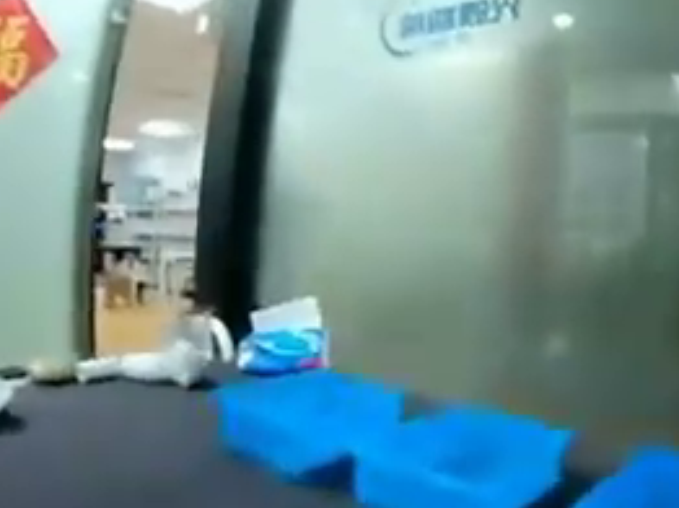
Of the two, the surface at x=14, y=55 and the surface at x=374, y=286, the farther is the surface at x=14, y=55.
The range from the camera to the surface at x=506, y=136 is 25.6 in.
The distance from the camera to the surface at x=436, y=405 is 27.0 in.
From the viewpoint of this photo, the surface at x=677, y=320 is 19.3 in away.
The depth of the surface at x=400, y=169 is 30.5 in.
